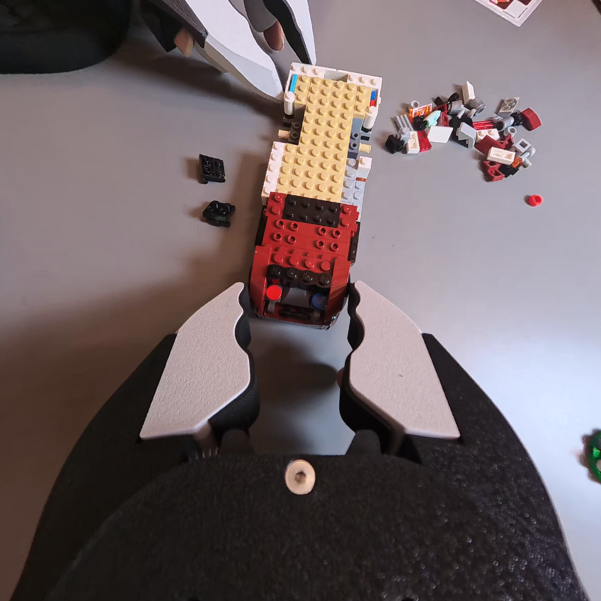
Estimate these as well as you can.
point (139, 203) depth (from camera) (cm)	17
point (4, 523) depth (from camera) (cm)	13
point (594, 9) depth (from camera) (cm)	22
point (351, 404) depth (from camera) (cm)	7
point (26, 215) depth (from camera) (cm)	17
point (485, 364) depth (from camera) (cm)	16
